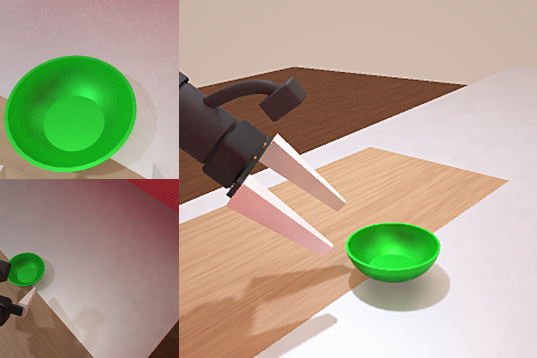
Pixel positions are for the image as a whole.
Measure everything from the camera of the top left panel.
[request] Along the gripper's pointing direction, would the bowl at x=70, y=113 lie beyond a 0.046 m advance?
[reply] yes
